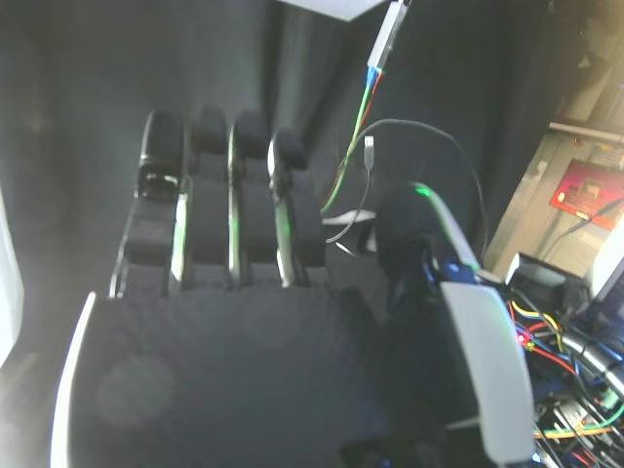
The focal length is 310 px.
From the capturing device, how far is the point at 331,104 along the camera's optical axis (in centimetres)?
73.0

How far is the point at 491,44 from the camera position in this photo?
0.788 metres

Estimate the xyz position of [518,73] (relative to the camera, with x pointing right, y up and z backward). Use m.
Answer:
(0.587, 0.510, -0.852)

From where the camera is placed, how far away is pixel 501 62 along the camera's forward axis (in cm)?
82.1

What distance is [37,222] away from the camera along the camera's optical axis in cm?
63.4

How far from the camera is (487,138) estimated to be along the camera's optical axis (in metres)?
0.935

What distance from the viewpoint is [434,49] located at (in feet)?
2.466

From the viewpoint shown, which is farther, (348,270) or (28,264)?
(348,270)

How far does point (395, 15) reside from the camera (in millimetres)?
393

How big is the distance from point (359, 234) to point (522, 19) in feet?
2.485

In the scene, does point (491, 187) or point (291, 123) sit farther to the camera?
point (491, 187)

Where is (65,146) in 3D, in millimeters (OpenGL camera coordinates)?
(-492, 209, -592)

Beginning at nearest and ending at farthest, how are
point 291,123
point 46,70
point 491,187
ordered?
point 46,70 → point 291,123 → point 491,187

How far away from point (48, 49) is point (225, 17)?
0.318 meters

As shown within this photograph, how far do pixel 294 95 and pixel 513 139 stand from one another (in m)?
0.731

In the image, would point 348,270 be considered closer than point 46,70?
No

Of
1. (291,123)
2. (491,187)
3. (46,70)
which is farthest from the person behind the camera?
(491,187)

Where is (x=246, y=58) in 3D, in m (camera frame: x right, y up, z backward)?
(-0.137, 0.393, -0.621)

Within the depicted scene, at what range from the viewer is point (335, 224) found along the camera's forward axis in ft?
1.995

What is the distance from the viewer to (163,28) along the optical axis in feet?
1.793

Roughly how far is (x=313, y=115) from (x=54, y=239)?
0.652 m

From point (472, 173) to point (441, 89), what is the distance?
0.306 meters

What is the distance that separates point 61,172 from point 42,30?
0.252 metres
